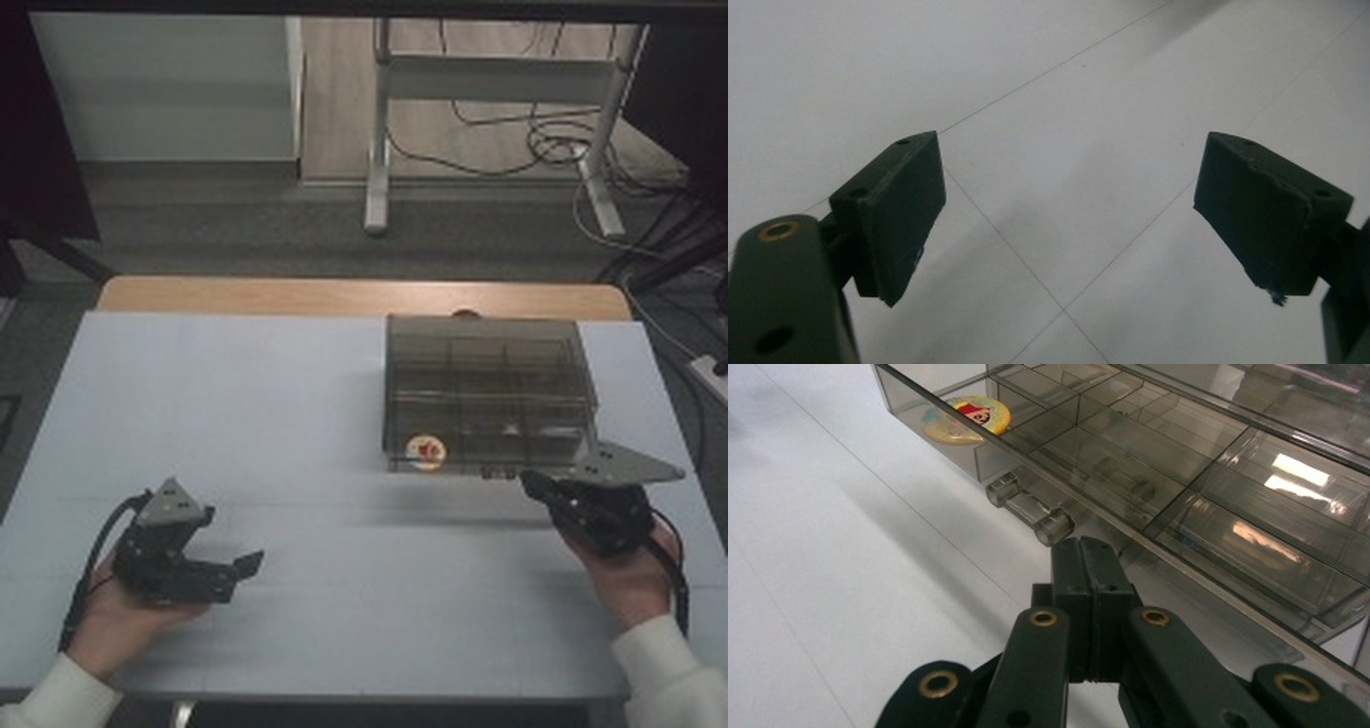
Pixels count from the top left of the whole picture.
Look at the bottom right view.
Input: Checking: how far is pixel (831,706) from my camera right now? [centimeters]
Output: 14.6 centimeters
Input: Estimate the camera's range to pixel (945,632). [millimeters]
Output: 172 millimeters
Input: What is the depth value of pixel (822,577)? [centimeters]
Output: 18.8 centimeters
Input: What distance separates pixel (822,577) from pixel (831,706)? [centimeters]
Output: 7.5 centimeters
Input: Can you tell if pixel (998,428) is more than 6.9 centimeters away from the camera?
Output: yes
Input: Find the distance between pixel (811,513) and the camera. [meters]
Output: 0.218 meters
